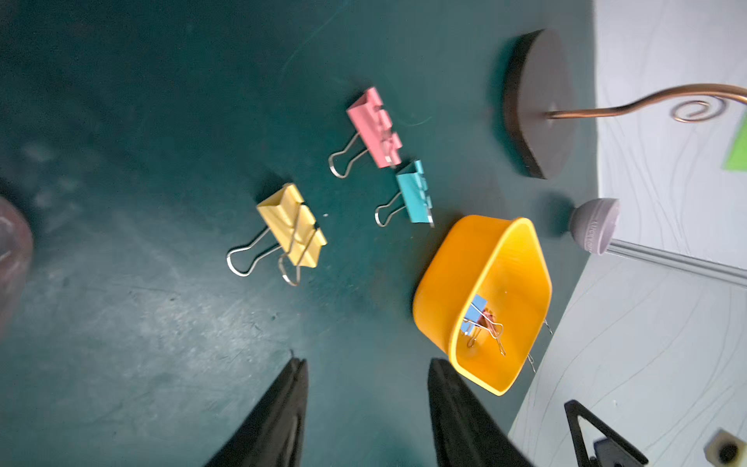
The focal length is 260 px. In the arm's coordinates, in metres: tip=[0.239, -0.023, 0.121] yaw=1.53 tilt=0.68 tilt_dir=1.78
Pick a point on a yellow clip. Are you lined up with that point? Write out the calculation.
Yellow clip: pixel (291, 224)
Where the gripper would land if lowered vertically: (269, 262)
Offset right in the image ≈ 0.014 m
Offset up in the image ≈ 0.027 m
Image right, in the arm's axes = (cos(yaw), sin(yaw)) = (cos(1.53), sin(1.53)) = (0.041, 0.999)
Image up, in the arm's axes = (-sin(yaw), cos(yaw)) = (-0.999, 0.041)
Move = offset right * image right + offset up * image up = 0.014 * (0.041, 0.999) + 0.027 * (-0.999, 0.041) = (-0.026, 0.015) m
New position = tip + move = (0.239, -0.023) + (-0.026, 0.015) = (0.213, -0.008) m
Length of the move = sqrt((-0.026)^2 + 0.015^2) = 0.030 m
Lined up (within 0.02 m)? 0.030 >= 0.02, so no
